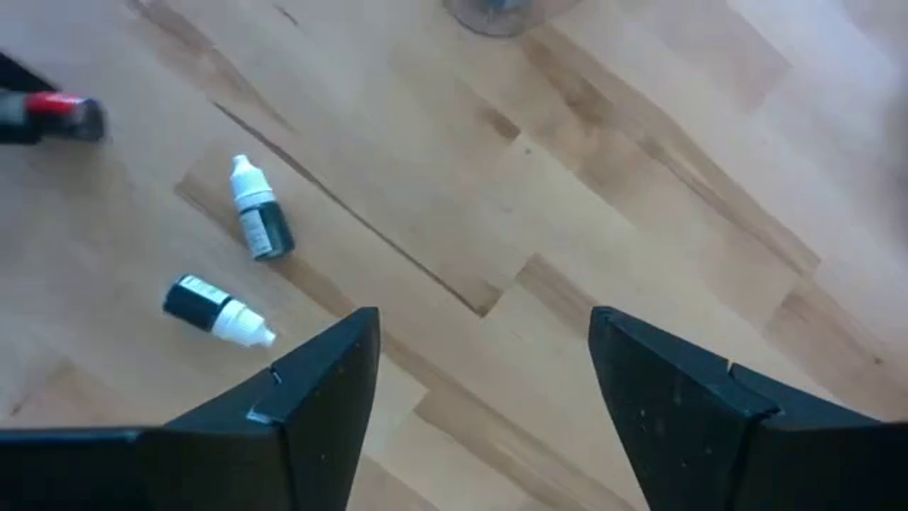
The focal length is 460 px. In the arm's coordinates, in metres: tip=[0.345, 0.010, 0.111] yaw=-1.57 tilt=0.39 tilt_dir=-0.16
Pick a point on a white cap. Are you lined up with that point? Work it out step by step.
White cap: pixel (253, 192)
Spot straight below the gripper: (456, 299)
Error right in the image: about -0.093 m
Error up in the image: about 0.049 m
Image right, in the arm's axes = (cos(yaw), sin(yaw)) = (cos(-1.57), sin(-1.57)) = (0.001, -1.000)
Image up, in the arm's axes = (-sin(yaw), cos(yaw)) = (1.000, 0.001)
Move = error right * image right + error up * image up = -0.093 * (0.001, -1.000) + 0.049 * (1.000, 0.001) = (0.049, 0.093) m
Goal = tip + move = (0.345, 0.010) + (0.049, 0.093) = (0.394, 0.103) m
Distance to move = sqrt(0.049^2 + 0.093^2) = 0.105 m
Lined up (within 0.02 m)? 0.105 >= 0.02, so no
